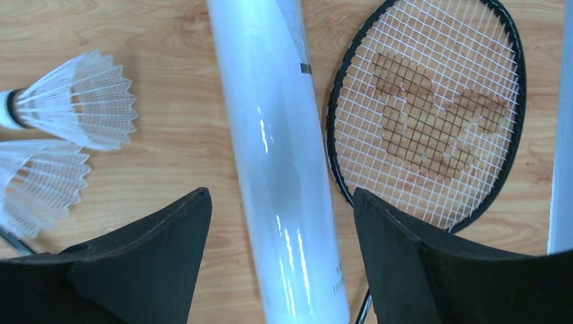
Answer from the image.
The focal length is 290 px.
Query: Pushing it away from the image centre, which direction does the white shuttlecock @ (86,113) go: left or right?
Result: left
Query: When the wrist drifts right in the image from above the white cylindrical tube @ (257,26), is it going toward or away from the white shuttlecock?
Result: away from
Query: In a NumPy image array indexed as img[row, col] with row 0 at the top, is the row index of the white cylindrical tube smaller than that of the white shuttlecock?
Result: yes
